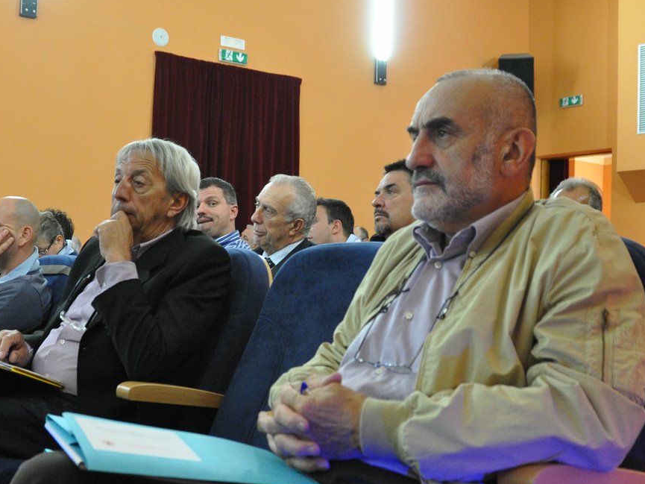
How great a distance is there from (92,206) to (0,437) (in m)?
5.65

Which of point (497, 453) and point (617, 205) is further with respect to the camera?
point (617, 205)

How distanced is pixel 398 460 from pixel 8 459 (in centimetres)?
100

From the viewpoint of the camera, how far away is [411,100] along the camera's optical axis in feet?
31.2

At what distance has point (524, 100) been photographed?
58.5 inches

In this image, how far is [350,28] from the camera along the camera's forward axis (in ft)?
29.7

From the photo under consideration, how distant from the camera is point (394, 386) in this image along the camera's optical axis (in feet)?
4.45

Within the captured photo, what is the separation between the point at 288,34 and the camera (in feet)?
28.1

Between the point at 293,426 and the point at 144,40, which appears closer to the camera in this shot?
the point at 293,426

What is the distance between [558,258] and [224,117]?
23.2 ft

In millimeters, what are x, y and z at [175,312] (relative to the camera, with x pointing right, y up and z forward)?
(-327, -156, 1880)

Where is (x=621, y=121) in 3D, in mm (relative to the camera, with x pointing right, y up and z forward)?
(3102, 1242, 9208)

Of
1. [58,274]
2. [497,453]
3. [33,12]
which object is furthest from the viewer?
[33,12]

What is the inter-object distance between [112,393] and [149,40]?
6.25 meters

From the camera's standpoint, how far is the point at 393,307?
147 cm

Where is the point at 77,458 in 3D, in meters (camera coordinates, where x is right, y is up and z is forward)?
(-0.32, -0.28, 1.09)

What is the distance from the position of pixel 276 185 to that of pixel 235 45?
4.31 metres

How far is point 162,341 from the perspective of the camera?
1.83 meters

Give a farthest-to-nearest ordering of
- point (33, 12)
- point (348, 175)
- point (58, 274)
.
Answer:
point (348, 175) > point (33, 12) > point (58, 274)

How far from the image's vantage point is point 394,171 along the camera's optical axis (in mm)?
3777

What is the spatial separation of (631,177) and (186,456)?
8.84 meters

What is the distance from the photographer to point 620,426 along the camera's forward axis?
1.15 metres

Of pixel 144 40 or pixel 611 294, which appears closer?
pixel 611 294
